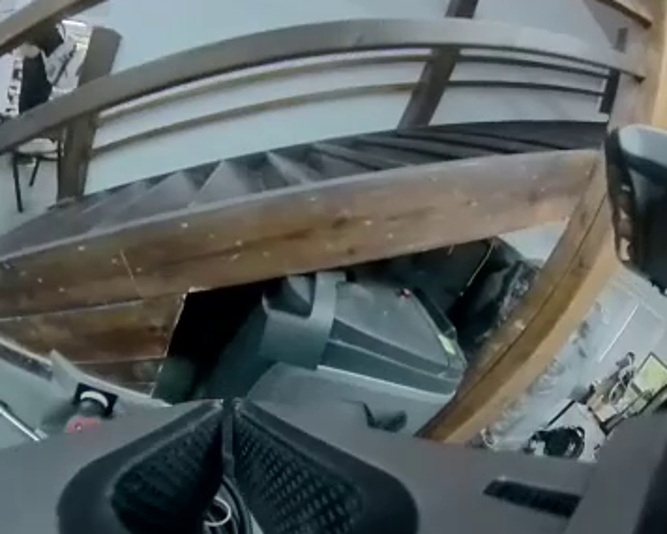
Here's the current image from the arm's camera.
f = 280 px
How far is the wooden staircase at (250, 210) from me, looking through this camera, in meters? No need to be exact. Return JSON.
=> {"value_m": 0.6}
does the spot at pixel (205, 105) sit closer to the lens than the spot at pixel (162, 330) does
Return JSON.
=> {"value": false}
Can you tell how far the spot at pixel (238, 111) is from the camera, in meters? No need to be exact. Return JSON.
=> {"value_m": 1.6}
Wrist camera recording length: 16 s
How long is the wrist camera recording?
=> The recording is 16 s long.
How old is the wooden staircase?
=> Can't tell from the photo.
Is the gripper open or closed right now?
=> The two textured fingers meet at their tips, so it looks closed.
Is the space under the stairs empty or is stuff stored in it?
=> Stuff is stored in it, including a bulky dark grey object.
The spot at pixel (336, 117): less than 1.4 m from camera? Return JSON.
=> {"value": false}
